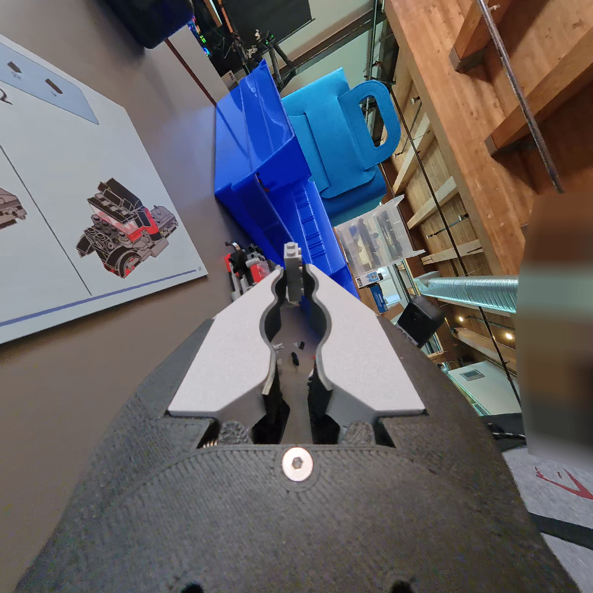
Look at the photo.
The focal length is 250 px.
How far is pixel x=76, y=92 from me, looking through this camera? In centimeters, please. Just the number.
13.7
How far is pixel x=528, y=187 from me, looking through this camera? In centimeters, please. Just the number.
319.9
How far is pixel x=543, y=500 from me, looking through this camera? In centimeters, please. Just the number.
20.6
